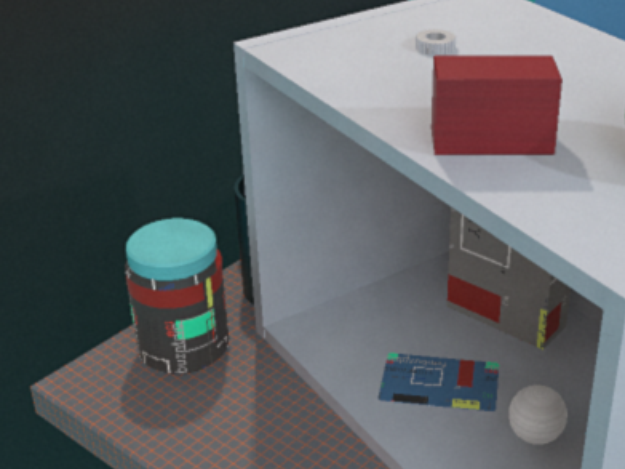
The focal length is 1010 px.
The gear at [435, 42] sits 67.1 cm from the camera.
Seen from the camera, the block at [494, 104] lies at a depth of 53.4 cm.
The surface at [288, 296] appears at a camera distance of 81.7 cm.
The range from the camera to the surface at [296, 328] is 81.3 cm.
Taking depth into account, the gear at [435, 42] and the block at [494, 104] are 14.9 cm apart.
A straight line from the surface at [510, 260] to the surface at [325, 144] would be 16.6 cm long.
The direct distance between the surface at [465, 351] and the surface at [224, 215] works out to 68.1 cm.
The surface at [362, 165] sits 79.6 cm from the camera.
